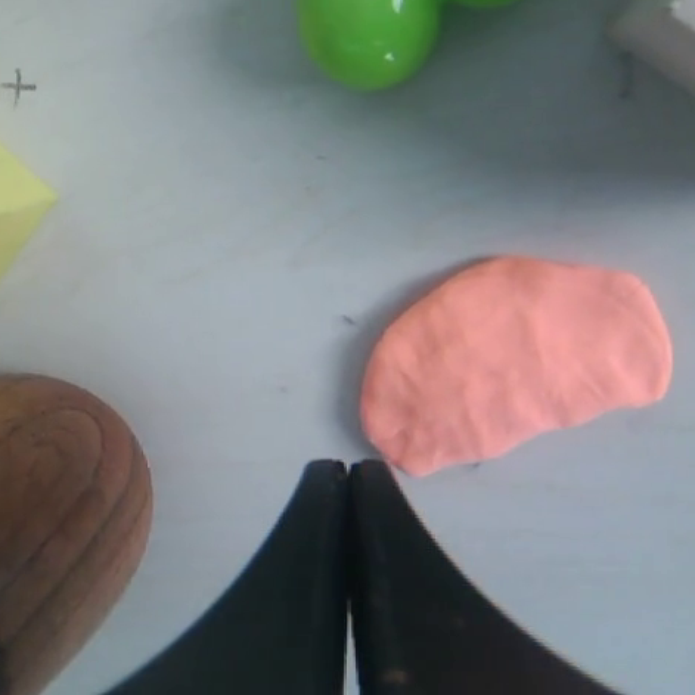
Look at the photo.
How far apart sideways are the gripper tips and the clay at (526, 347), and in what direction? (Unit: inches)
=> 1.7 inches right
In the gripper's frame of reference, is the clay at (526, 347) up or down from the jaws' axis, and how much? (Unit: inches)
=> 0.2 inches up
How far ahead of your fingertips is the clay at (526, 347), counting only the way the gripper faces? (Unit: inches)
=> 2.3 inches
